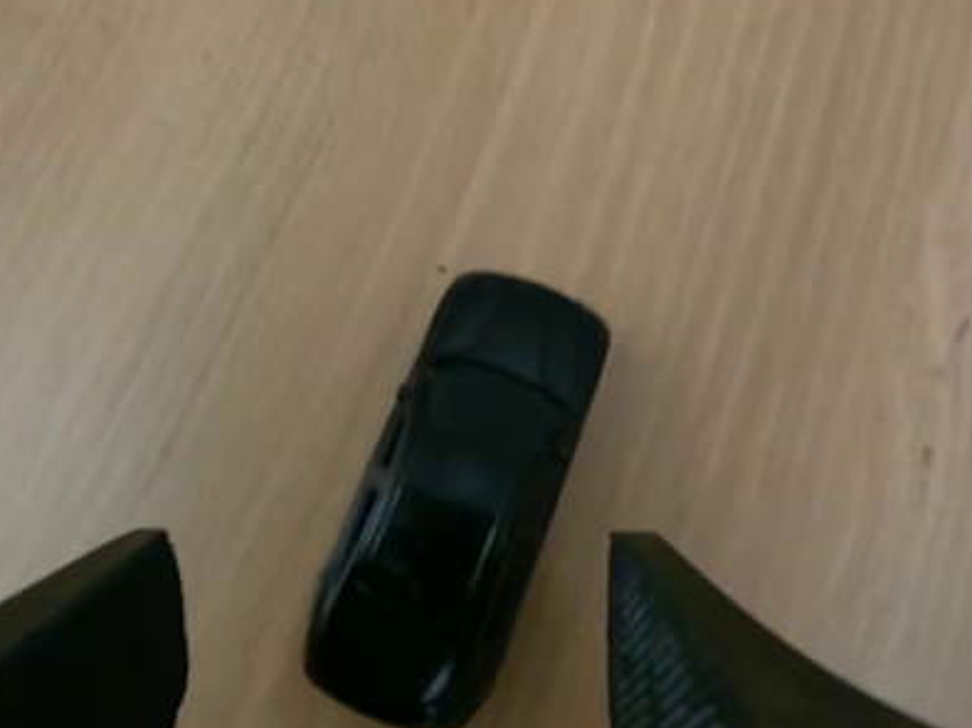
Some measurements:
I'd like the real length of the small black toy car, please. [centimetres] Answer in JSON.
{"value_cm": 6.6}
What's the z-distance of the small black toy car from the camera (centimetres)? Answer in JSON.
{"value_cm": 13.3}
Give me the width of the small black toy car, please. [centimetres] Answer in JSON.
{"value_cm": 2.7}
Roughly how far is the wooden table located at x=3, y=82 from the small black toy car located at x=460, y=502 in the actual scene (centimetres)? Answer in JSON.
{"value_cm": 11.5}
